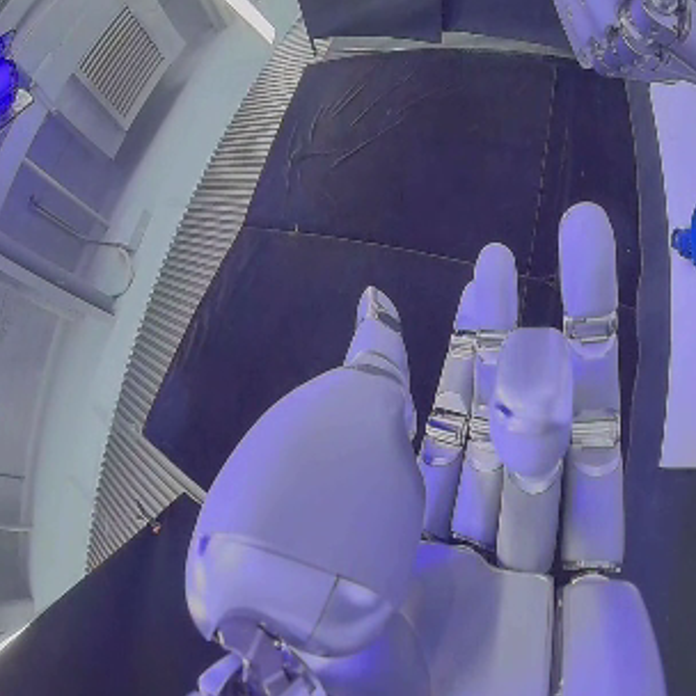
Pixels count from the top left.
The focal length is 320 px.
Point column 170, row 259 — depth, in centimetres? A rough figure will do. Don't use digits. One hundred forty centimetres.
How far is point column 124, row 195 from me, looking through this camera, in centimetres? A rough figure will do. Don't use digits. One hundred seventy-nine centimetres.
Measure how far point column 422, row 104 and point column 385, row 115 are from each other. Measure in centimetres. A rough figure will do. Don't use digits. Fourteen centimetres.
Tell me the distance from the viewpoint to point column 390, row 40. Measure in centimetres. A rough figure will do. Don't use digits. One hundred eleven centimetres.
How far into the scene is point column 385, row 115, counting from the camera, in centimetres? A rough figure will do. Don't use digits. One hundred two centimetres.
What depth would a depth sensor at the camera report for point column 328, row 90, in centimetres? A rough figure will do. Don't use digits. One hundred twenty centimetres.
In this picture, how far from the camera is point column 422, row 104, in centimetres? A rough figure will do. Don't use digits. Ninety-six centimetres.
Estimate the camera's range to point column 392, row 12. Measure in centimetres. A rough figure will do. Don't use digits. Ninety-five centimetres.
